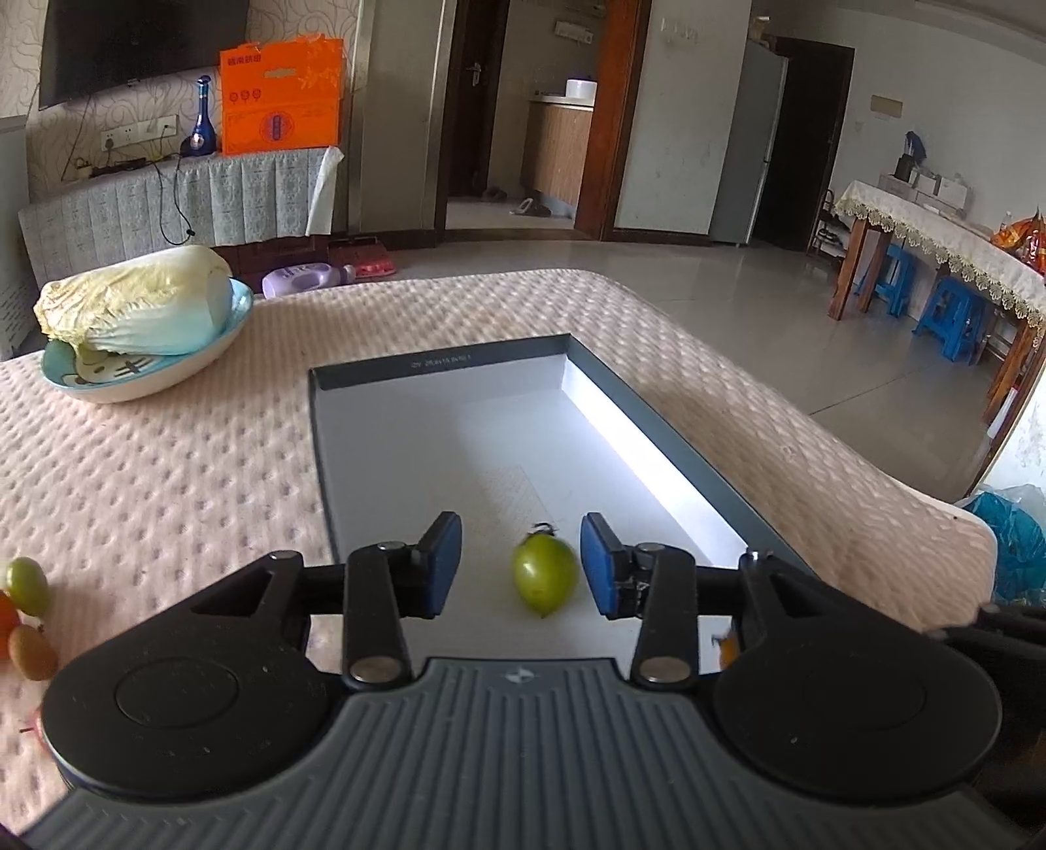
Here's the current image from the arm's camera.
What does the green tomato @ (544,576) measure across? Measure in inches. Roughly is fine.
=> 1
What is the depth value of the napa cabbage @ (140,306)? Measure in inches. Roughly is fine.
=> 11
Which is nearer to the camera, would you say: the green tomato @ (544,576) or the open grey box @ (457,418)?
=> green tomato
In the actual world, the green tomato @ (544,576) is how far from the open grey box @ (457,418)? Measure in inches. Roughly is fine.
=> 5
